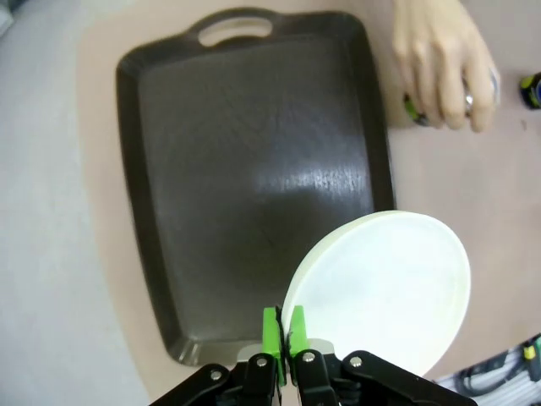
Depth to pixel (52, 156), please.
It's roughly 355 millimetres from the lens.
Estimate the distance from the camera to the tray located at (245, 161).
The depth is 332 millimetres.
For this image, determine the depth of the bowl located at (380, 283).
Roughly 149 millimetres.
